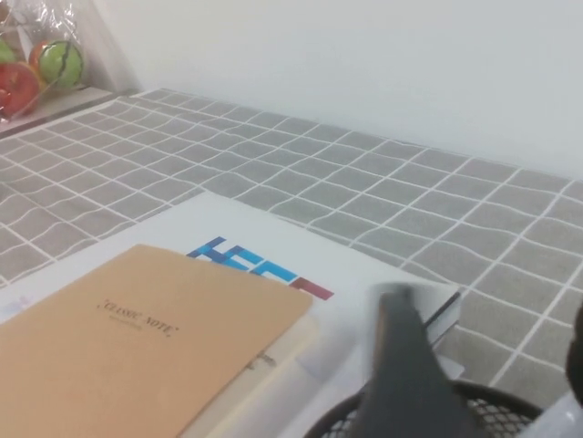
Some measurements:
Point [570, 270] is how far from the camera?
1. 172 cm
2. 40 cm
3. 83 cm
4. 19 cm
2
Tell me how far into the scene point [74, 197] sits, measured from the camera.
1. 121 cm
2. 58 cm
2
Between point [74, 197] and point [567, 128], how far is it?
1. 304 cm
2. 48 cm
3. 164 cm
4. 88 cm
2
Which is closer to where the photo was taken from, point [250, 244] or point [82, 189]?
1. point [250, 244]
2. point [82, 189]
1
How far are point [339, 175] and point [570, 270] from each other?
1. 62 cm
2. 24 cm
3. 99 cm
4. 38 cm
2
